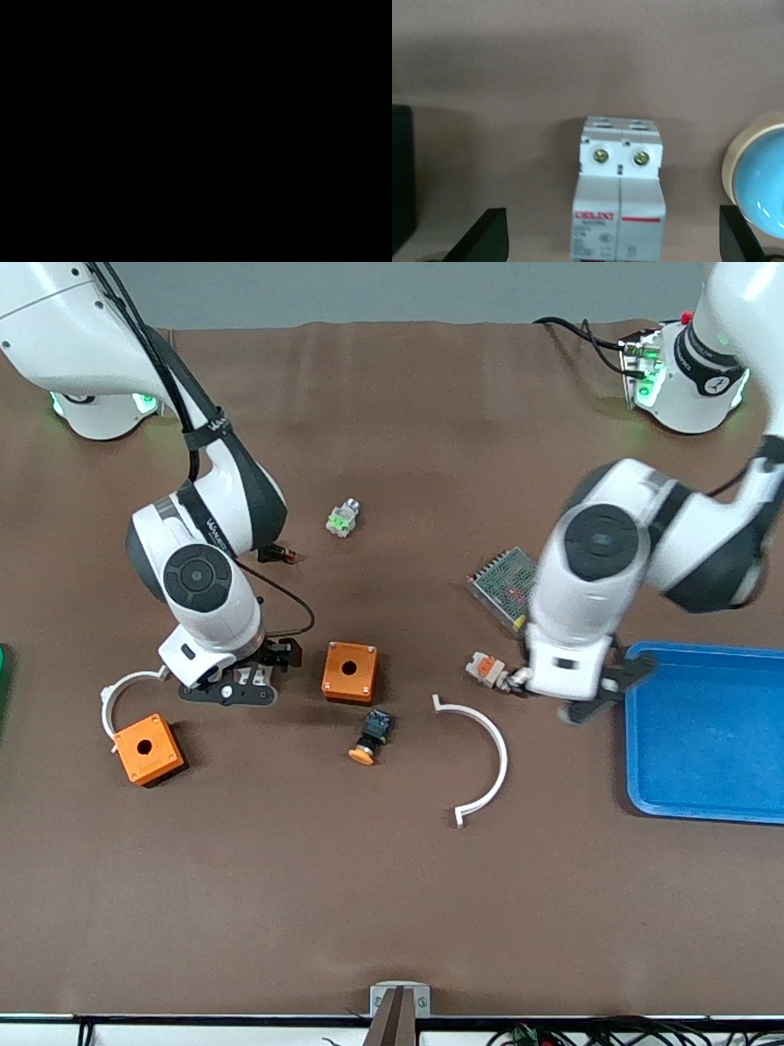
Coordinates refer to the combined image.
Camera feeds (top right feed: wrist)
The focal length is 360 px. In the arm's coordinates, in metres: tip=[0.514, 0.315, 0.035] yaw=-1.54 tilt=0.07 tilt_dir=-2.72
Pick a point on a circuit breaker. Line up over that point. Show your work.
Circuit breaker: pixel (619, 202)
Going straight down, the gripper lands at: (613, 212)
Error right in the image ≈ 0.003 m
Error up in the image ≈ 0.015 m
Image right, in the arm's axes = (cos(yaw), sin(yaw)) = (cos(-1.54), sin(-1.54)) = (0.031, -1.000)
Image up, in the arm's axes = (-sin(yaw), cos(yaw)) = (1.000, 0.031)
Move = error right · image right + error up · image up = 0.003 · (0.031, -1.000) + 0.015 · (1.000, 0.031) = (0.015, -0.003) m
Goal = tip + move = (0.514, 0.315) + (0.015, -0.003) = (0.529, 0.312) m
Length of the move = √(0.015² + (-0.003)²) = 0.015 m
Lined up before moving (within 0.02 m)? 0.015 < 0.02, so yes
